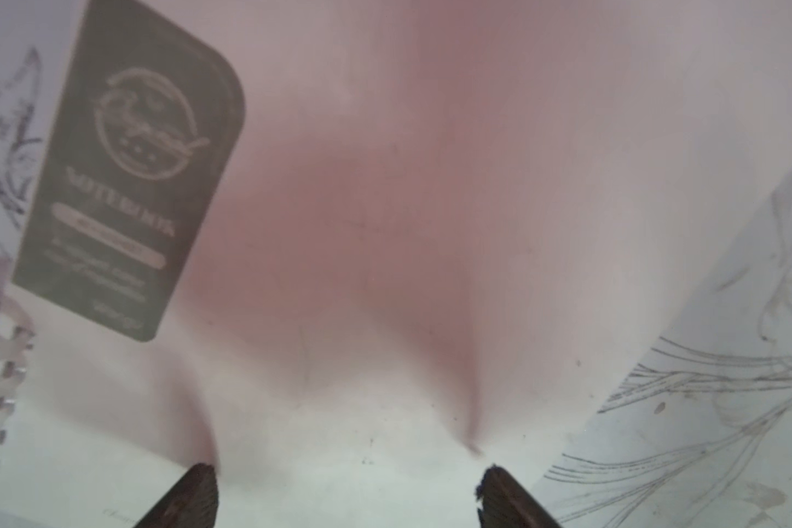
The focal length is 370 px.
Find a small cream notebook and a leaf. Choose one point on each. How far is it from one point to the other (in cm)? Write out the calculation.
Small cream notebook: pixel (519, 138), depth ≈ 8.0 cm
Leaf: pixel (8, 117), depth ≈ 7.5 cm
Difference across the image ≈ 10.6 cm
Depth difference = 8.0 − 7.5 = 0.5 cm
Total distance = √(difference across the image² + depth difference²) = √(10.6² + 0.5²) = 10.6 cm
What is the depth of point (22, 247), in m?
0.078
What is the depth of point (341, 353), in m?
0.092
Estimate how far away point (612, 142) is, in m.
0.083
